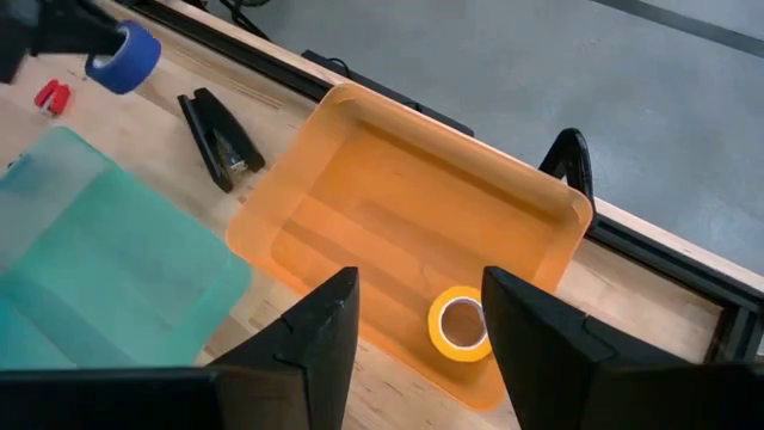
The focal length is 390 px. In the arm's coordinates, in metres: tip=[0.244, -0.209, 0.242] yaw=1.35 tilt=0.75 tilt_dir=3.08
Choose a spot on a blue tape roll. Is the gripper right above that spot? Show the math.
Blue tape roll: pixel (121, 72)
Spot straight below the gripper: (441, 340)
Gap right in the picture ~ -0.255 m
Gap up in the picture ~ 0.205 m
Picture right, in the arm's axes = (cos(yaw), sin(yaw)) = (cos(1.35), sin(1.35)) = (0.219, 0.976)
Picture up, in the arm's axes = (-sin(yaw), cos(yaw)) = (-0.976, 0.219)
Move = gap right * picture right + gap up * picture up = -0.255 * (0.219, 0.976) + 0.205 * (-0.976, 0.219) = (-0.256, -0.204) m
Target = tip + move = (0.244, -0.209) + (-0.256, -0.204) = (-0.012, -0.413) m
Distance to move = sqrt((-0.256)**2 + (-0.204)**2) = 0.327 m
Lined up (within 0.02 m)? 0.327 >= 0.02, so no
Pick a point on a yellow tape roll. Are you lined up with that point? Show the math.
Yellow tape roll: pixel (460, 294)
Spot straight below the gripper: (441, 340)
Gap right in the picture ~ 0.017 m
Gap up in the picture ~ 0.037 m
Picture right, in the arm's axes = (cos(yaw), sin(yaw)) = (cos(1.35), sin(1.35)) = (0.219, 0.976)
Picture up, in the arm's axes = (-sin(yaw), cos(yaw)) = (-0.976, 0.219)
Move = gap right * picture right + gap up * picture up = 0.017 * (0.219, 0.976) + 0.037 * (-0.976, 0.219) = (-0.032, 0.025) m
Target = tip + move = (0.244, -0.209) + (-0.032, 0.025) = (0.212, -0.184) m
Distance to move = sqrt((-0.032)**2 + 0.025**2) = 0.041 m
Lined up (within 0.02 m)? 0.041 >= 0.02, so no
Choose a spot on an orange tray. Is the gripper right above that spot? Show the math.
Orange tray: pixel (388, 197)
Spot straight below the gripper: (441, 340)
Gap right in the picture ~ -0.048 m
Gap up in the picture ~ 0.139 m
Picture right, in the arm's axes = (cos(yaw), sin(yaw)) = (cos(1.35), sin(1.35)) = (0.219, 0.976)
Picture up, in the arm's axes = (-sin(yaw), cos(yaw)) = (-0.976, 0.219)
Move = gap right * picture right + gap up * picture up = -0.048 * (0.219, 0.976) + 0.139 * (-0.976, 0.219) = (-0.146, -0.016) m
Target = tip + move = (0.244, -0.209) + (-0.146, -0.016) = (0.098, -0.225) m
Distance to move = sqrt((-0.146)**2 + (-0.016)**2) = 0.147 m
Lined up (within 0.02 m)? 0.147 >= 0.02, so no
